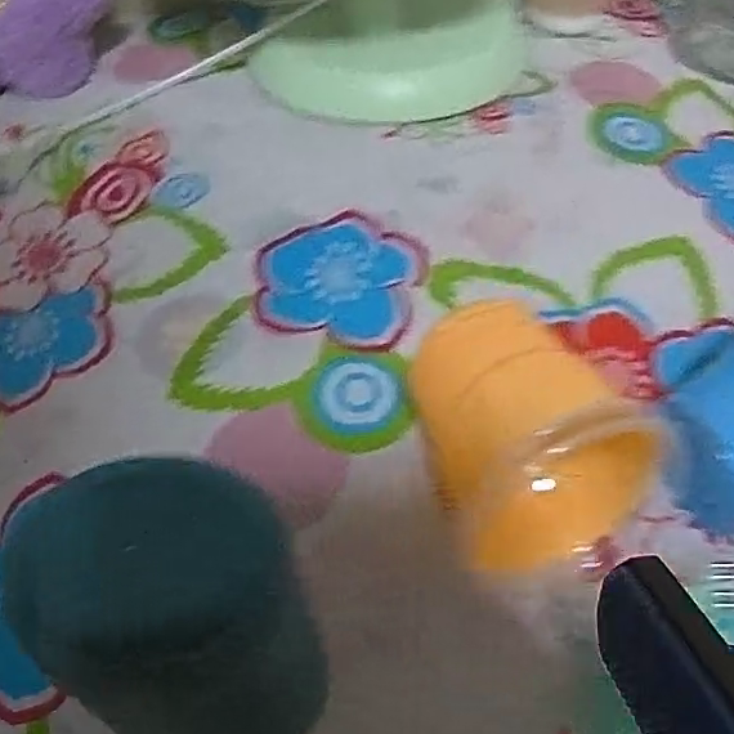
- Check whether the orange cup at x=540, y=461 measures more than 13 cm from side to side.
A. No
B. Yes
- A
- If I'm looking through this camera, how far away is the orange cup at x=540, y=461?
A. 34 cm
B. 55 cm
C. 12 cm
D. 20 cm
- D
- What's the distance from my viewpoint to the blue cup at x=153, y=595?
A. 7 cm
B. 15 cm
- B
